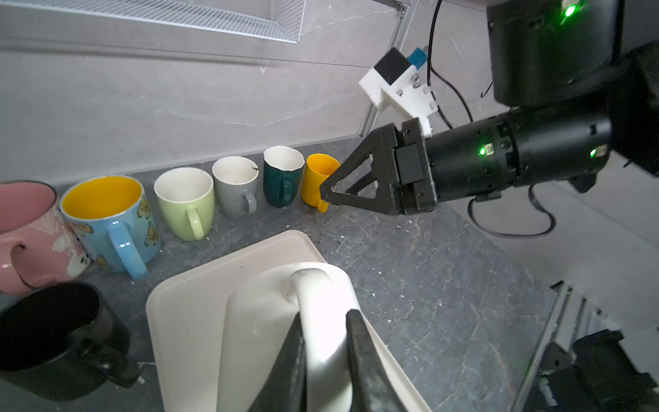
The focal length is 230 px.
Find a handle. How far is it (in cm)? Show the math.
Position in the image: (117, 229)
Edges: (113, 221), (140, 277)
Apparent size = √((140 - 113)² + (277 - 221)²) = 62 px
Real size ≈ 7.8 cm
Depth = focal length × real size / apparent size = 230 × 7.8 / 62 = 28.9 cm
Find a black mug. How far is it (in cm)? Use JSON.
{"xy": [83, 341], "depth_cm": 22.2}
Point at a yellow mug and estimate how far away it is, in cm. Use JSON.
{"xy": [323, 165], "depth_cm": 55.4}
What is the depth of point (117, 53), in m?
0.406
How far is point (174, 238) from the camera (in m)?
0.417
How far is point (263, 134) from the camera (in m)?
0.681
